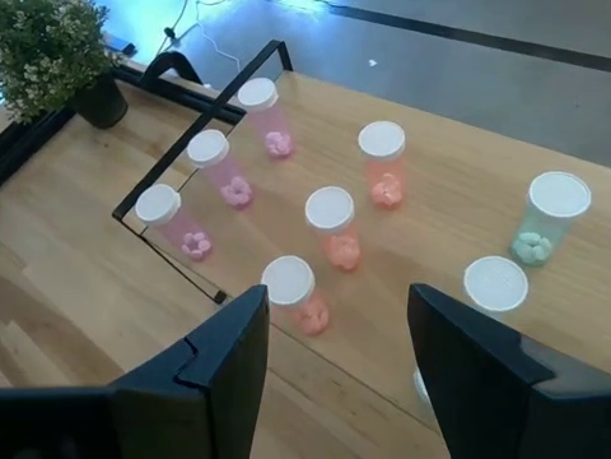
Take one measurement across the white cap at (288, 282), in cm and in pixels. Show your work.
Actual size ≈ 2.7 cm
Edge pixels: (278, 257), (298, 304)
Size in pixels = sqrt((298 - 278)^2 + (304 - 257)^2) = 51 px
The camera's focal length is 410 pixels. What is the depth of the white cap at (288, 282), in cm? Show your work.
Depth = focal length * actual size / size in pixels = 410 * 2.7 / 51 = 21.7 cm
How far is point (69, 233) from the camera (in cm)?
54.3
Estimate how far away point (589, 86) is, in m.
1.536
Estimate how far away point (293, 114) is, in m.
0.353
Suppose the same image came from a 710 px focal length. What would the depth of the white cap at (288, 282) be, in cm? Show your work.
Depth = focal length * actual size / size in pixels = 710 * 2.7 / 51 = 37.6 cm
